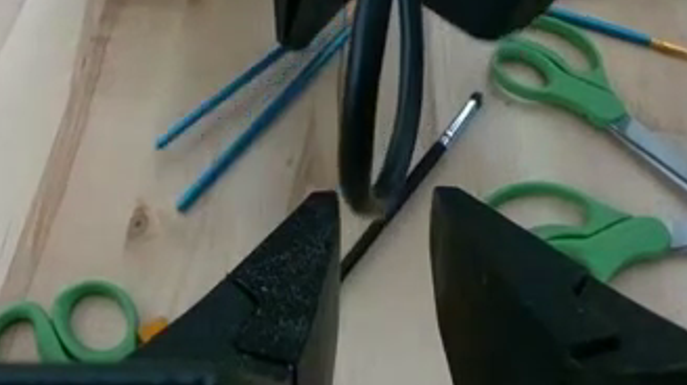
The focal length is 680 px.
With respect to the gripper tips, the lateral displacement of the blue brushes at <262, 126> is 3.9cm left.
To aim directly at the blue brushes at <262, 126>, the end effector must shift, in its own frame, down.
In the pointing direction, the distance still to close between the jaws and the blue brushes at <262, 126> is 19.4cm.
